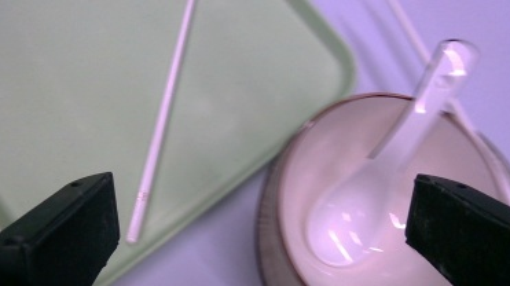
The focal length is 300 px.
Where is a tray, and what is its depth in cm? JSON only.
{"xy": [57, 65], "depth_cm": 21.4}
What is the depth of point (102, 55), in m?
0.218
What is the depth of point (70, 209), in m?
0.068
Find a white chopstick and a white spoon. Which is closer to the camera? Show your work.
White chopstick: at (150, 165), depth ≈ 20.5 cm
White spoon: at (348, 216), depth ≈ 18.0 cm
Compare the depths: 18.0 < 20.5
Answer: white spoon
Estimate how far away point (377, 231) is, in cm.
17.9
